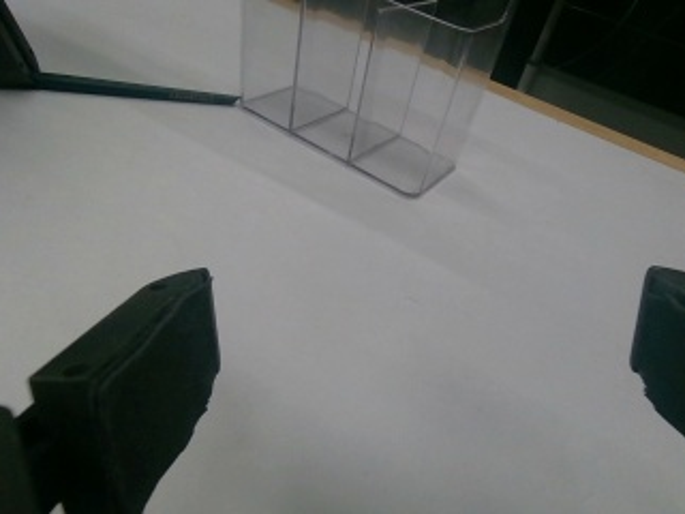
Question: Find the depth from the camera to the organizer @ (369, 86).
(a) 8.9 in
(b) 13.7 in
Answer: a

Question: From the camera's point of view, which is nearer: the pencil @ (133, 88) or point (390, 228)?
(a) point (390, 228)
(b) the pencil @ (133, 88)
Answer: a

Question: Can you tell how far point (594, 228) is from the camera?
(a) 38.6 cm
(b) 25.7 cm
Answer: b

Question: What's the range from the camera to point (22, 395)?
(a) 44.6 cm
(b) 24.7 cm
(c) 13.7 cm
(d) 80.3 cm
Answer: c

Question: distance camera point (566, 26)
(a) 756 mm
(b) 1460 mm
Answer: b

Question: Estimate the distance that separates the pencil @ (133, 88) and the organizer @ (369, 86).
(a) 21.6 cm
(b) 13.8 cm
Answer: b

